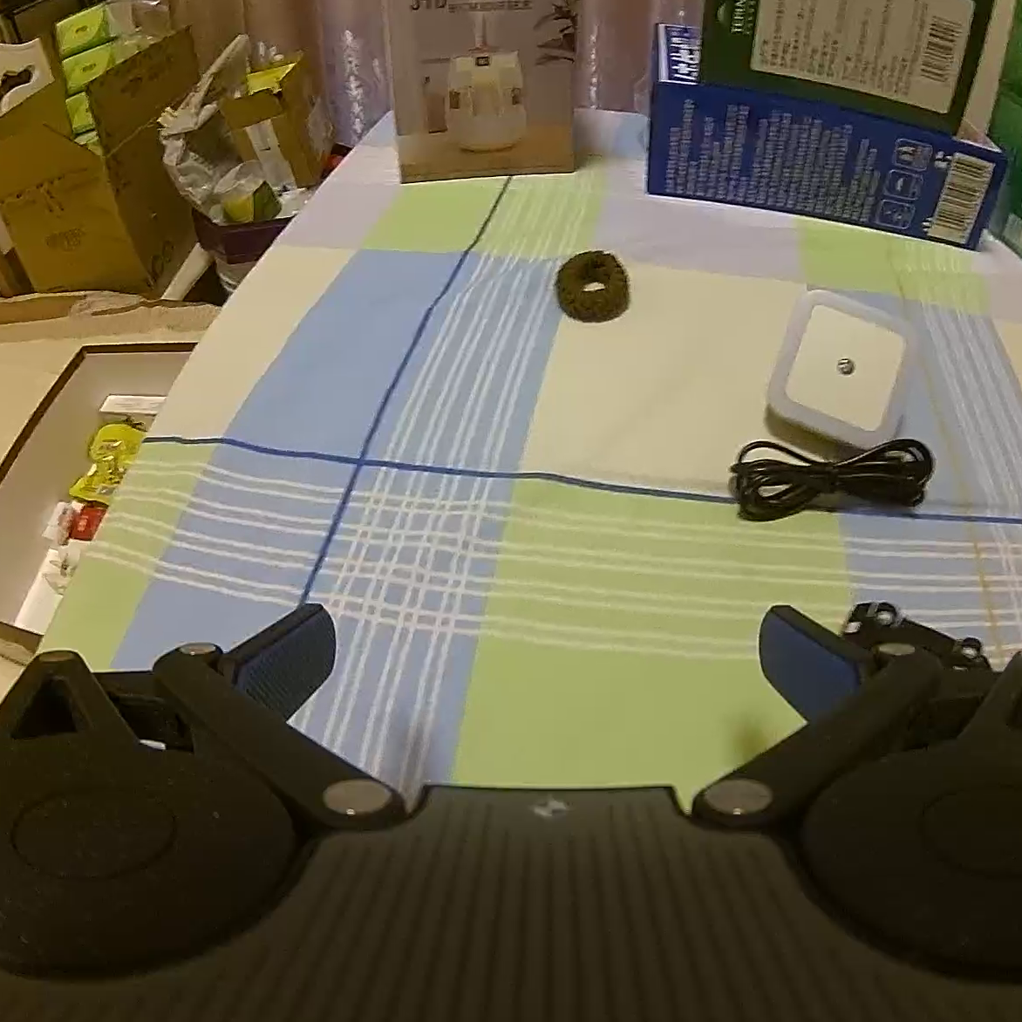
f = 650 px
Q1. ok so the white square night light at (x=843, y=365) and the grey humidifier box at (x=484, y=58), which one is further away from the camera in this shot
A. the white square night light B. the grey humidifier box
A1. B

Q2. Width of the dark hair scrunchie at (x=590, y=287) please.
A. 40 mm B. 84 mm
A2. A

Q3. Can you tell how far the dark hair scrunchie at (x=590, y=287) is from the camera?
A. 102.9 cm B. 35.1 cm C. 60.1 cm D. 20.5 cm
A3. B

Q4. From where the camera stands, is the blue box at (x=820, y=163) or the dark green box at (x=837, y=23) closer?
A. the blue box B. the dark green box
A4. B

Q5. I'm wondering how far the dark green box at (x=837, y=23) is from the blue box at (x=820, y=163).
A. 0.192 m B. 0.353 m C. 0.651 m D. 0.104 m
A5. D

